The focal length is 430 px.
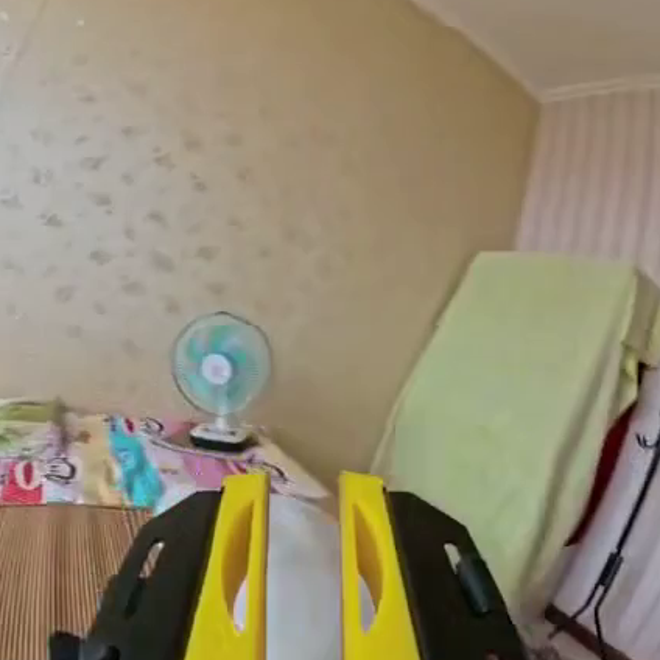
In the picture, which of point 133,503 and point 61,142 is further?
point 61,142

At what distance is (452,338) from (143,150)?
6.206 feet

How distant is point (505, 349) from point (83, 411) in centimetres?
211.4

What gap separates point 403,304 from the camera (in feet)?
8.687

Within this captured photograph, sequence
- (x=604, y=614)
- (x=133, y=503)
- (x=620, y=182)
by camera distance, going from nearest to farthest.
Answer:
(x=133, y=503), (x=604, y=614), (x=620, y=182)

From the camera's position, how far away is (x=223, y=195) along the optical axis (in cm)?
211.0

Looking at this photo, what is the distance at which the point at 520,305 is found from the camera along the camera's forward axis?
230.0 centimetres

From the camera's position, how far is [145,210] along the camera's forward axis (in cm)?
193.6

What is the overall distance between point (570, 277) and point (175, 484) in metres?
2.093

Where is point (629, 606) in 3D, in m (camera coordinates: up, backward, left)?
(-1.160, -1.518, -1.499)

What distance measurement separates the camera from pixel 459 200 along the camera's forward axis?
109.59 inches

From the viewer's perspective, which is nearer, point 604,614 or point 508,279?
point 604,614

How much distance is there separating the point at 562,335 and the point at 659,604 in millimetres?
1362

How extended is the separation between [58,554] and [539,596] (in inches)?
83.21

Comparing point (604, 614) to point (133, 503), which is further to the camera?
point (604, 614)

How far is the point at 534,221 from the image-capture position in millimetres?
2832

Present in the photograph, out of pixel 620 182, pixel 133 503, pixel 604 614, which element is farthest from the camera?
pixel 620 182

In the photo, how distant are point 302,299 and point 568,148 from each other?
2072 millimetres

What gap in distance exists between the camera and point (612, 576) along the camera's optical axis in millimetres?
1488

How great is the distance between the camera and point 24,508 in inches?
36.20

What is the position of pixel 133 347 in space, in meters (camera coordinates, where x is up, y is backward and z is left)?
(-0.040, -1.935, 0.907)

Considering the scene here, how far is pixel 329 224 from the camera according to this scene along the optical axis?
7.824 feet

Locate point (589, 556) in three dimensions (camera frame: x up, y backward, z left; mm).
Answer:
(-1019, -1781, -1352)
